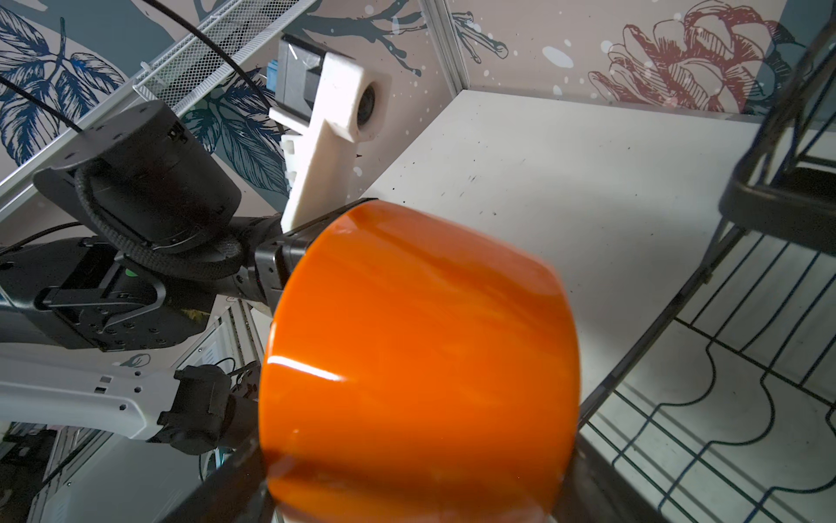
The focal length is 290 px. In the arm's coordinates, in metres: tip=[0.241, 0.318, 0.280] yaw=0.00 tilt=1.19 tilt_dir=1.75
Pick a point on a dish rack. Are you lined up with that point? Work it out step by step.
Dish rack: pixel (709, 416)
Going straight down, the gripper lands at: (526, 483)
Error right in the image ≈ 0.162 m
Error up in the image ≈ 0.037 m
Image right, in the arm's axes = (cos(yaw), sin(yaw)) = (cos(0.00), sin(0.00)) = (1.000, 0.000)
Image up, in the arm's axes = (-sin(yaw), cos(yaw)) = (0.000, 1.000)
Move = error right · image right + error up · image up = 0.162 · (1.000, 0.000) + 0.037 · (0.000, 1.000) = (0.162, 0.037) m
Goal = tip + move = (0.241, 0.318) + (0.162, 0.037) = (0.403, 0.355) m
Length of the move = √(0.162² + 0.037²) = 0.166 m
Lined up (within 0.02 m)? 0.166 ≥ 0.02, so no
